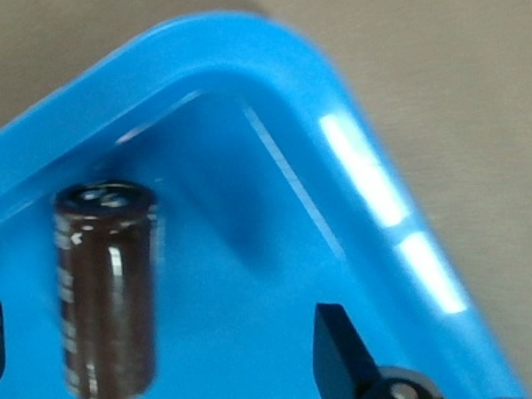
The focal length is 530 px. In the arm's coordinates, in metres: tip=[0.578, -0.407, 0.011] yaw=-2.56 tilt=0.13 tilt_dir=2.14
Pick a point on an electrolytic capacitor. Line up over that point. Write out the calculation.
Electrolytic capacitor: pixel (106, 290)
Spot straight below the gripper: (159, 332)
Gap right in the picture ≈ -0.012 m
Gap up in the picture ≈ 0.025 m
Picture right, in the arm's axes = (cos(yaw), sin(yaw)) = (cos(-2.56), sin(-2.56)) = (-0.836, -0.549)
Picture up, in the arm's axes = (-sin(yaw), cos(yaw)) = (0.549, -0.836)
Move = gap right * picture right + gap up * picture up = -0.012 * (-0.836, -0.549) + 0.025 * (0.549, -0.836) = (0.024, -0.014) m
Target = tip + move = (0.578, -0.407) + (0.024, -0.014) = (0.602, -0.421) m
Length of the move = sqrt(0.024^2 + (-0.014)^2) = 0.028 m
Lined up already (within 0.02 m)? 0.028 >= 0.02, so no
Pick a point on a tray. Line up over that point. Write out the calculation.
Tray: pixel (350, 154)
Spot straight below the gripper: (159, 332)
Gap right in the picture ≈ 0.051 m
Gap up in the picture ≈ 0.062 m
Picture right, in the arm's axes = (cos(yaw), sin(yaw)) = (cos(-2.56), sin(-2.56)) = (-0.836, -0.549)
Picture up, in the arm's axes = (-sin(yaw), cos(yaw)) = (0.549, -0.836)
Move = gap right * picture right + gap up * picture up = 0.051 * (-0.836, -0.549) + 0.062 * (0.549, -0.836) = (-0.009, -0.080) m
Target = tip + move = (0.578, -0.407) + (-0.009, -0.080) = (0.569, -0.487) m
Length of the move = sqrt((-0.009)^2 + (-0.080)^2) = 0.081 m
Lined up already (within 0.02 m)? 0.081 >= 0.02, so no
